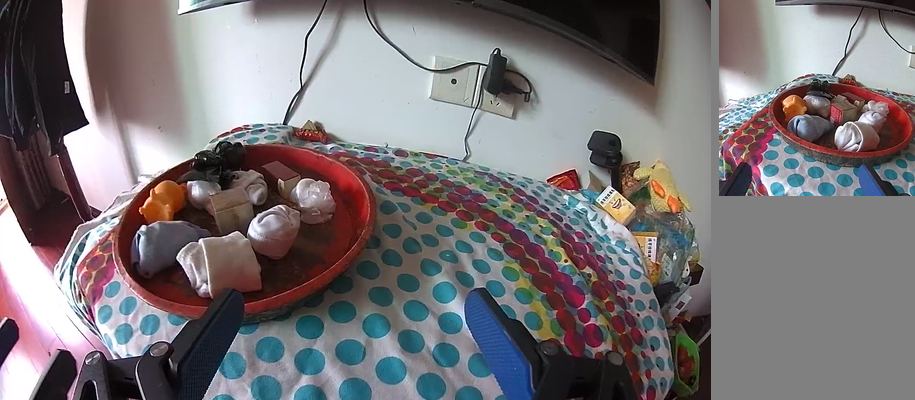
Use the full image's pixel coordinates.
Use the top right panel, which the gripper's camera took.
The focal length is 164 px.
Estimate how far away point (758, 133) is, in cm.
32.3
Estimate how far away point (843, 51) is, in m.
0.58
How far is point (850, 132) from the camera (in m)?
0.25
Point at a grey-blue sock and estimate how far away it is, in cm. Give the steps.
Location: (808, 127)
Opposite edges: (791, 119), (824, 134)
Size in the image = √((824 − 791)² + (134 − 119)²) = 36 px
True size ≈ 6.7 cm
Depth = focal length × true size ÷ size in the image = 164 × 6.7 ÷ 36 = 30.5 cm
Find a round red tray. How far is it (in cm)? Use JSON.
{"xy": [900, 145], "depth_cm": 23.6}
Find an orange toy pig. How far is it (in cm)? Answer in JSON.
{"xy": [793, 106], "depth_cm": 33.7}
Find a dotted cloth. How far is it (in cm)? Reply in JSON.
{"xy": [821, 187], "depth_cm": 21.4}
